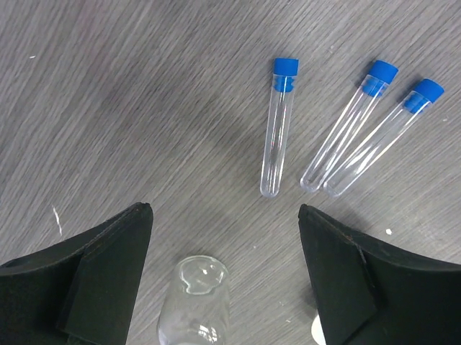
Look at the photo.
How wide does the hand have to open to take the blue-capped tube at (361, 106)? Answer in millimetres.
15 millimetres
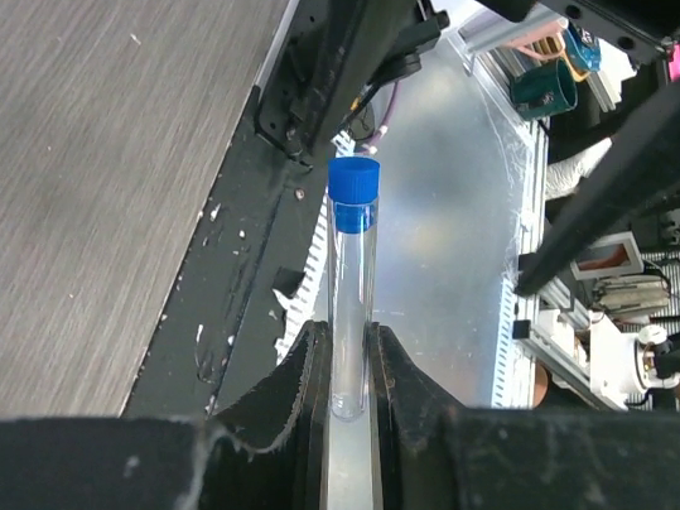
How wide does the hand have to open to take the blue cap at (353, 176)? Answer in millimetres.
12 millimetres
